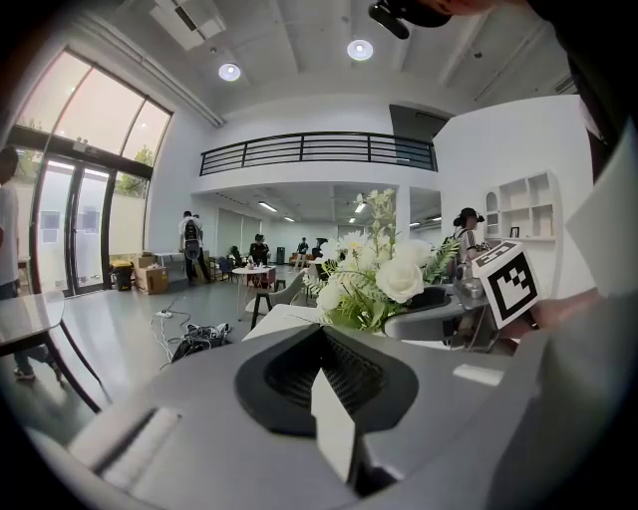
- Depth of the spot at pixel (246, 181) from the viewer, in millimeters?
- 3189 mm
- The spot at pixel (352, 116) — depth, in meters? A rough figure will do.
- 2.89 m
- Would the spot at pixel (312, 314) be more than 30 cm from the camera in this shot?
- Yes
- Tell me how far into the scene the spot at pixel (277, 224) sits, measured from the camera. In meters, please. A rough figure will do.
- 5.98 m
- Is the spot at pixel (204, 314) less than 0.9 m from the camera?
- No
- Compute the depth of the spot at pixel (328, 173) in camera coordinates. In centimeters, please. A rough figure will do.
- 292 cm
